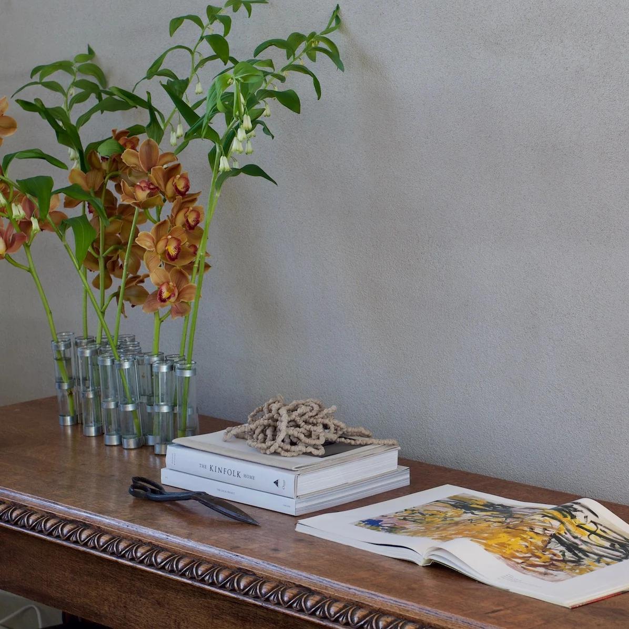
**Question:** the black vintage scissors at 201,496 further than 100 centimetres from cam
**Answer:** yes

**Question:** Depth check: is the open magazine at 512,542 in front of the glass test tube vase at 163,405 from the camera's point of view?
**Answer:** yes

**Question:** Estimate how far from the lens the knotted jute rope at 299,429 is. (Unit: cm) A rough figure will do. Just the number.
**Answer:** 213

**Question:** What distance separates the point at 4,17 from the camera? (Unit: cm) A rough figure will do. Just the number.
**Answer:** 283

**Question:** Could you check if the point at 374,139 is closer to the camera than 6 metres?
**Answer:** yes

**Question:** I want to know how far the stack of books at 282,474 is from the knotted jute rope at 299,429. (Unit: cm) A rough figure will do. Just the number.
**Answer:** 9

